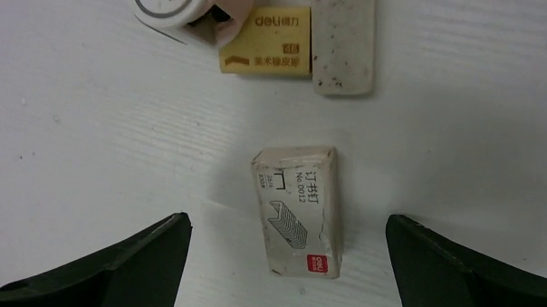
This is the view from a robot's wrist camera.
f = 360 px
### teleop check: sideways distance from claw to the white eraser at (343,24)?
right: 1.8 centimetres

### How far do the fingertips need to slide left or right to match up with the small white staple box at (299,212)?
right: 0.5 centimetres

### How close are the fingertips to the yellow eraser at (266,52), distance-wise?
[1] 6.8 centimetres
[2] 3.2 centimetres
[1]

### Distance from the jaw tips to the white eraser at (343,24) along the approach axis?
[1] 2.8 centimetres
[2] 9.0 centimetres
[3] 5.0 centimetres
[4] 1.5 centimetres
[1]

